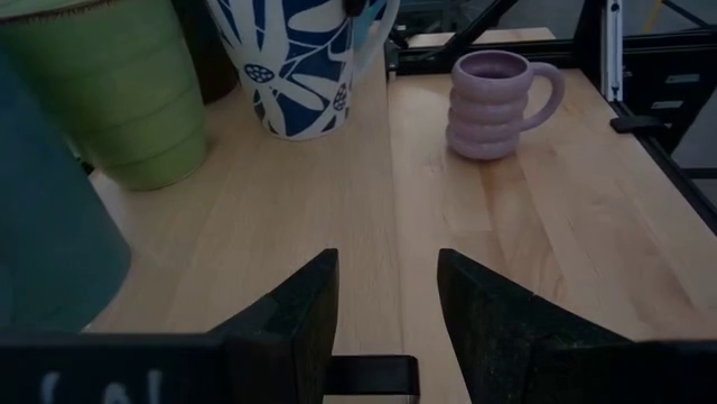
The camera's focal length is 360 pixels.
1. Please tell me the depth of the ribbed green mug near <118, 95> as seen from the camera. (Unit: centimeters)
approximately 17.5 cm
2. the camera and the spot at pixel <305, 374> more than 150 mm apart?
no
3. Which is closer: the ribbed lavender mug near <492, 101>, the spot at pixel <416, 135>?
the ribbed lavender mug near <492, 101>
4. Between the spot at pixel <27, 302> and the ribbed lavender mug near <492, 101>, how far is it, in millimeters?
approximately 389 mm
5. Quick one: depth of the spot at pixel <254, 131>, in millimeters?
approximately 262 mm
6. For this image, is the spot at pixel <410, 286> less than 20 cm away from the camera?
no
